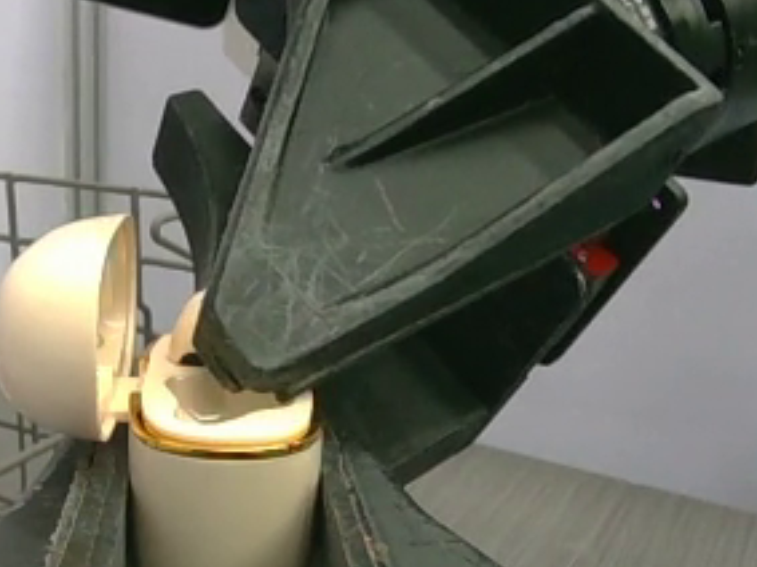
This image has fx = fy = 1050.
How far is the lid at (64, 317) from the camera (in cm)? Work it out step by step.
True size ≈ 2.3 cm
Endpoints: (57, 432), (70, 224)
Apparent size = √((70 - 57)² + (432 - 224)²) = 208 px
Depth = focal length · true size / apparent size = 1050 · 2.3 / 208 = 11.6 cm
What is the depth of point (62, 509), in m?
0.106
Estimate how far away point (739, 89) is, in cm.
22.9
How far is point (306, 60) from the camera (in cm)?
14.6
